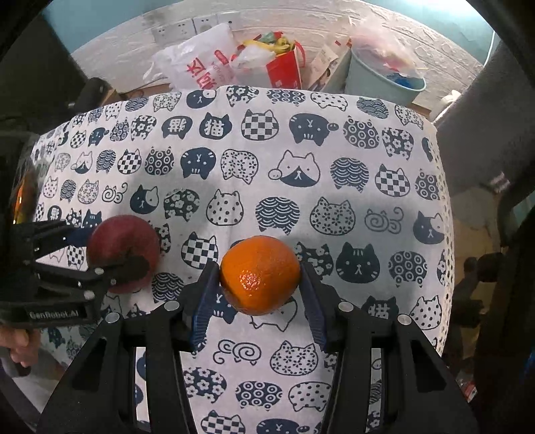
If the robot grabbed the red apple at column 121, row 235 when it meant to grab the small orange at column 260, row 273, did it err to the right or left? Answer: left
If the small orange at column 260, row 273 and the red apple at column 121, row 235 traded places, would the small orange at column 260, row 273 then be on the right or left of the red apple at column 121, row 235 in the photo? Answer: left
